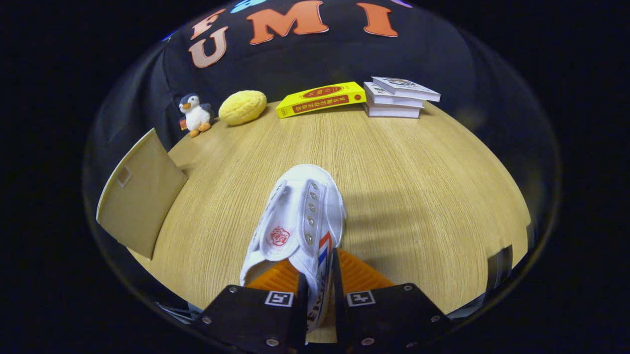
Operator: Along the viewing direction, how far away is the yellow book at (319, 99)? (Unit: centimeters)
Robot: 41.0
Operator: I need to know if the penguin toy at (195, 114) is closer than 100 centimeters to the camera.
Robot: Yes.
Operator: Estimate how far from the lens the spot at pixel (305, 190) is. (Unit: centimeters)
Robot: 14.9
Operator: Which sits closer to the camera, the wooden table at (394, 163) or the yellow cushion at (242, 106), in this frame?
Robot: wooden table
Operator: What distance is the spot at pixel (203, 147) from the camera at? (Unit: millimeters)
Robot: 442
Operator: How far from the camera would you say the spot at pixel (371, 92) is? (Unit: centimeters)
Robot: 40.1
